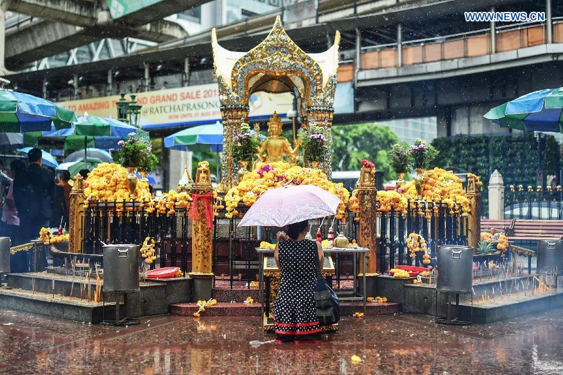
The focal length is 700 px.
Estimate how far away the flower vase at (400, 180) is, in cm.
1541.0
